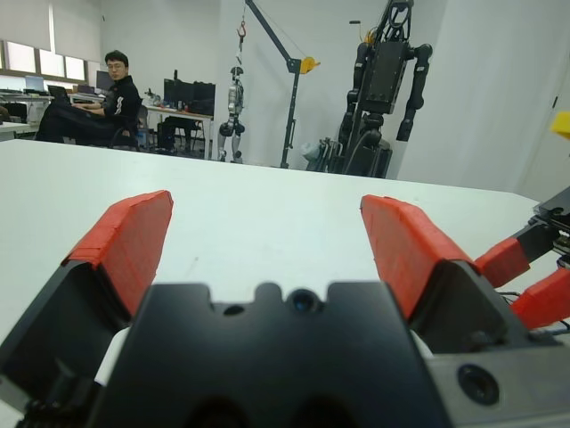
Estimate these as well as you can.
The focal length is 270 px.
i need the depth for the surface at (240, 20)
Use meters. 1.831 meters.
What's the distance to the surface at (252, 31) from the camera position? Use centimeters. 182.9 centimeters.
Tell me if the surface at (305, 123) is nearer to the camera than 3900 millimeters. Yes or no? Yes.
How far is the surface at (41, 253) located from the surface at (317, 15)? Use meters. 2.341 meters.
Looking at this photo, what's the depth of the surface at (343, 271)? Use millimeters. 266 millimeters.
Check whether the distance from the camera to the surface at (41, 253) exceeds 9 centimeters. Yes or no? Yes.
